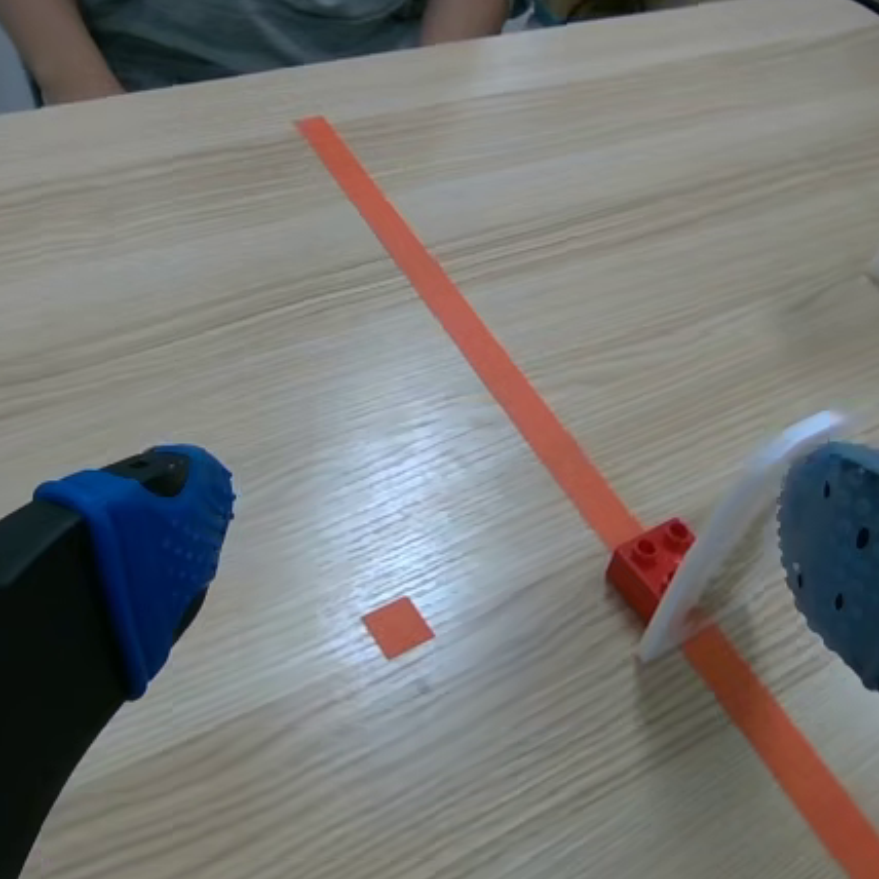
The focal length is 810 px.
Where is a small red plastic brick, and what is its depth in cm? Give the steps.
Location: (643, 565)
Edge pixels: (625, 599), (669, 520)
Span in the image = sqrt((669 - 625)^2 + (599 - 520)^2) = 90 px
True span: about 3.5 cm
Distance = focal length * true span / span in the image = 810 * 3.5 / 90 = 31.5 cm
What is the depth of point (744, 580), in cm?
31.9
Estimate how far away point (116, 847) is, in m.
0.242
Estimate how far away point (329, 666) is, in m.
0.284
